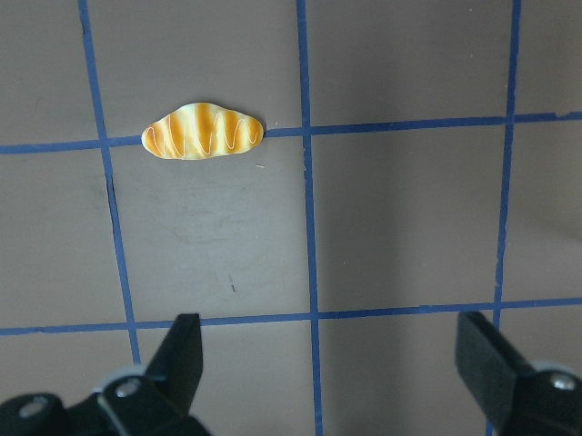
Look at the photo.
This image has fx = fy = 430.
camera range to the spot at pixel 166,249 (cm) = 53.5
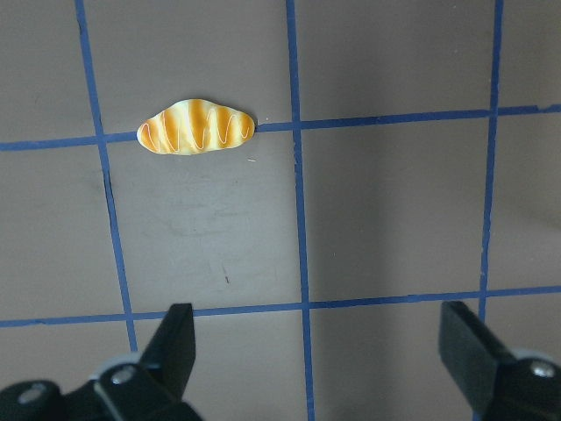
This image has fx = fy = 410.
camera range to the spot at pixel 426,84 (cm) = 49.0
